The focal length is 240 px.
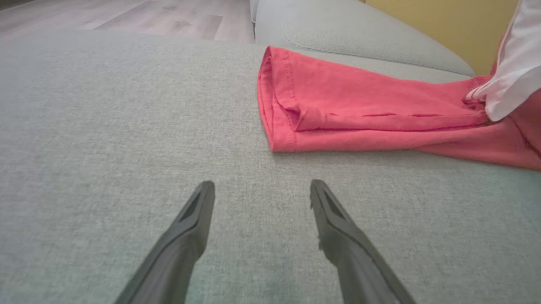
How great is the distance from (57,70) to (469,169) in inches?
15.13

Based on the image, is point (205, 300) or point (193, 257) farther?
point (205, 300)

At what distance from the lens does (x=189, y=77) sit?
24.2 centimetres

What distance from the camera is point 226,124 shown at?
0.629ft

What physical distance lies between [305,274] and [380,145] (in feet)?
0.376

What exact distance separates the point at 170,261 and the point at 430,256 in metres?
0.144

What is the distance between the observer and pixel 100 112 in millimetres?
182

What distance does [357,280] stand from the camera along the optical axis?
0.064m

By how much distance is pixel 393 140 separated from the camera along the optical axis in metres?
0.187

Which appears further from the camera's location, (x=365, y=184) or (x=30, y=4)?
(x=30, y=4)

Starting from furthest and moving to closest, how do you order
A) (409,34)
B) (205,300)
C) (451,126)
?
(409,34), (451,126), (205,300)

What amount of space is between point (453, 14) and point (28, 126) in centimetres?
110.7

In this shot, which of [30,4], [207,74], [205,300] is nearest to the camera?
[205,300]

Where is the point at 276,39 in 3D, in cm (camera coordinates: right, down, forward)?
(1.5, -31.1, 68.9)

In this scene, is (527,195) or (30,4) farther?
(30,4)

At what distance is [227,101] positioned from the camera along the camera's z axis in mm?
216

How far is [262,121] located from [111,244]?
13.3 cm

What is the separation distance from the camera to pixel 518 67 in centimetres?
20.5

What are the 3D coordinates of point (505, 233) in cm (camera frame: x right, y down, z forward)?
(15.7, 5.4, 15.6)

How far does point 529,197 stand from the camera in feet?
0.604

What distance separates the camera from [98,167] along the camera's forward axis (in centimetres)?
14.5

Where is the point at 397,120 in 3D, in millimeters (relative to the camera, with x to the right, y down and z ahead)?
(104, -25, 203)

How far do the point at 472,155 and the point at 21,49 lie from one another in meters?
0.482
